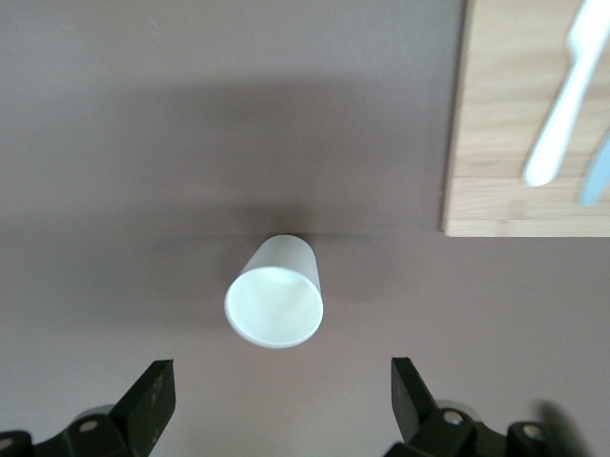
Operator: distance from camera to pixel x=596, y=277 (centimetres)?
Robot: 34.4 centimetres
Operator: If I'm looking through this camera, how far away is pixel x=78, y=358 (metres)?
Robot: 0.433 metres
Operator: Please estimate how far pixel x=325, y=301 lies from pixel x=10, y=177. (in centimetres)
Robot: 32.5 centimetres
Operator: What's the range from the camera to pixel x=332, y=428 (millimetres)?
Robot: 451 millimetres
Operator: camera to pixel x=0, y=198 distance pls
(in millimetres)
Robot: 355 millimetres
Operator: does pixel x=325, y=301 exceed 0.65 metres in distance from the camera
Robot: no
